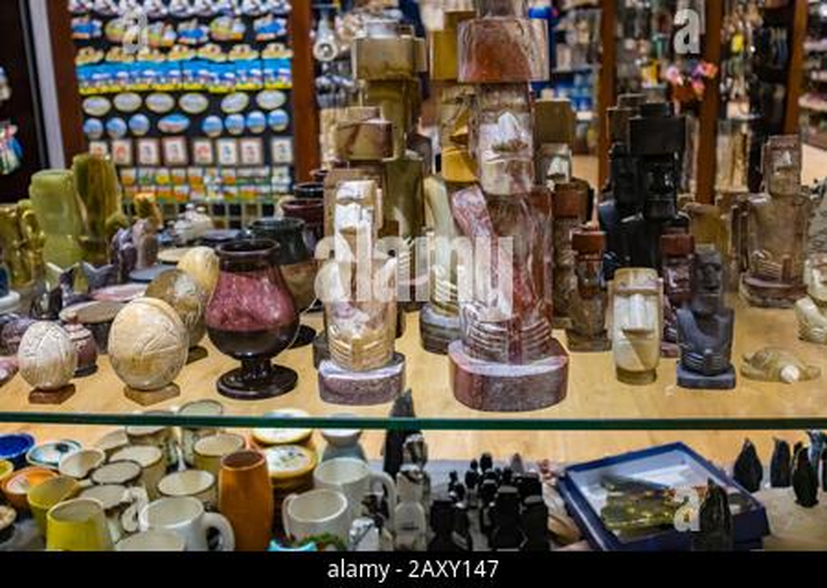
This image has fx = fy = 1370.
Q1. How big is the dark stone moai figurine near column 706, row 327 along its longest side? (Unit: m) Tell me briefly.
A1. I'd put the dark stone moai figurine near column 706, row 327 at 0.14 meters.

Q2. How big is the ceramic mug near column 188, row 522 along its longest side? (Unit: m) Tell me briefly.
A2. I'd put the ceramic mug near column 188, row 522 at 0.11 meters.

Q3. Jaw opening for the stone sphere near column 147, row 344? (Unit: m) Tell me briefly.
A3. 0.08 meters

Q4. From this photo, how wide is the dark stone moai figurine near column 706, row 327? (Unit: m) Tell me briefly.
A4. roughly 0.05 meters

Q5. i need the depth for the dark stone moai figurine near column 706, row 327
(Unit: m) Tell me briefly.
A5. Estimated at 1.37 meters.

